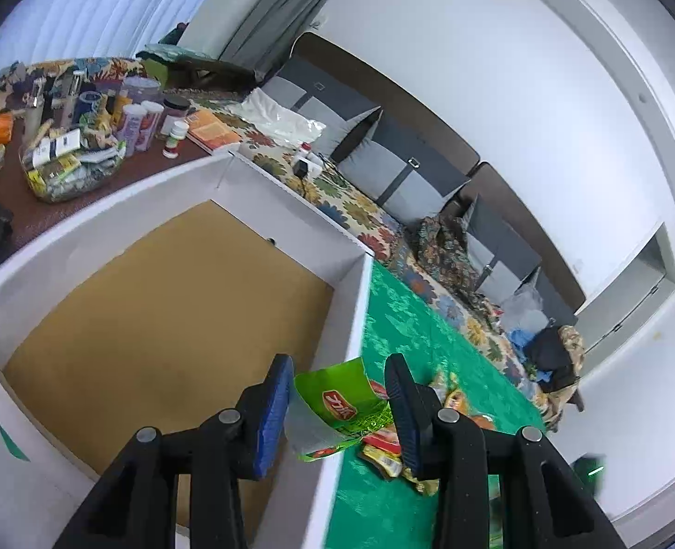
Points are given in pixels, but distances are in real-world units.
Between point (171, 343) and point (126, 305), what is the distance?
0.225ft

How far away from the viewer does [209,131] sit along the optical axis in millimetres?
751

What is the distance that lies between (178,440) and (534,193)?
1.849 m

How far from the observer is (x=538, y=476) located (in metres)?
0.044

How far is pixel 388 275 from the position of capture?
2.356 ft

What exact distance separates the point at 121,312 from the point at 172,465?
0.863 ft

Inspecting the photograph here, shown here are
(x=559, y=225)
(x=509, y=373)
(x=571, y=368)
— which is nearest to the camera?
(x=509, y=373)

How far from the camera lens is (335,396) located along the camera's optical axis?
115 millimetres

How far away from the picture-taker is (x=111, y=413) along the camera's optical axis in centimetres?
17.3

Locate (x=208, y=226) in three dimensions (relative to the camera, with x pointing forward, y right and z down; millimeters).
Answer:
(424, -206, -79)

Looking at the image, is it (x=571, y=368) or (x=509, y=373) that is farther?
(x=571, y=368)

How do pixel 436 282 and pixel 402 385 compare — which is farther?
pixel 436 282

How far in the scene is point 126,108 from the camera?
421 millimetres

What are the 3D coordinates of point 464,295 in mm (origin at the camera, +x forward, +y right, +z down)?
(1162, 554, 86)

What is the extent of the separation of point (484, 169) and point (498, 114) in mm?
354

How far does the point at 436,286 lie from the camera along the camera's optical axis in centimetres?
110.7

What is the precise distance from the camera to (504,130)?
126.7 cm

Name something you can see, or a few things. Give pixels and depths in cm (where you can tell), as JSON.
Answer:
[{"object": "green snack packet", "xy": [334, 406], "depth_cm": 11.3}, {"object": "white box", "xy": [351, 312], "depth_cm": 36.1}, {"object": "glass bowl", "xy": [74, 164]}]
